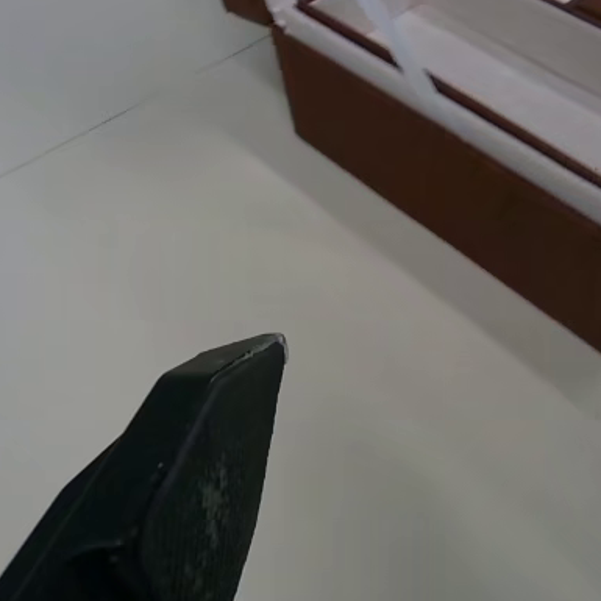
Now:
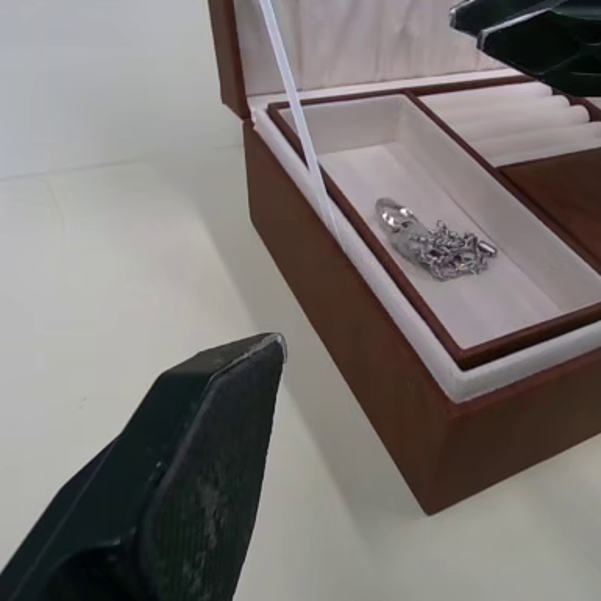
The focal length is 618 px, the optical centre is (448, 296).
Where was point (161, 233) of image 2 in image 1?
[210, 177]
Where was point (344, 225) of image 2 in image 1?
[464, 115]
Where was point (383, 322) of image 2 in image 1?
[551, 204]
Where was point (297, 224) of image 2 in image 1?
[387, 126]
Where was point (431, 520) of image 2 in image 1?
out of view
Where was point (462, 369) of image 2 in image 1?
out of view
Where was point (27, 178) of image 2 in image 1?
[29, 162]
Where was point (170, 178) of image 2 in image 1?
[182, 114]
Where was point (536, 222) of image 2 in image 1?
out of view
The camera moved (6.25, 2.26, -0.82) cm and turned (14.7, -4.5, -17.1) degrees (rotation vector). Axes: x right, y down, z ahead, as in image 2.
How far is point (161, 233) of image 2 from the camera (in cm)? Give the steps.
In image 1: (210, 177)
Lens distortion: small
With the camera's turn undone = (210, 177) rotated by (-14.7, 4.5, 17.1) degrees = (289, 282)
Shift in x = 289 - 161 = 128 px
Pixels from centre = 289 - 448 = -159 px
Depth = (focal length × move right - pixels from centre × move ahead) / shift = (618 × 6.25 - (-159) × (-0.82)) / 128 = (3862.5 - 130.38) / 128 = 3732.12 / 128 = 29.2 cm
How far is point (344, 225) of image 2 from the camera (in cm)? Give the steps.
In image 1: (464, 115)
Lens distortion: small
With the camera's turn undone = (464, 115) rotated by (-14.7, 4.5, 17.1) degrees = (539, 295)
Shift in x = 539 - 344 = 195 px
Pixels from centre = 539 - 448 = 91 px
Depth = (focal length × move right - pixels from centre × move ahead) / shift = (618 × 6.25 - 91 × (-0.82)) / 195 = (3862.5 - (-74.62)) / 195 = 3937.12 / 195 = 20.2 cm
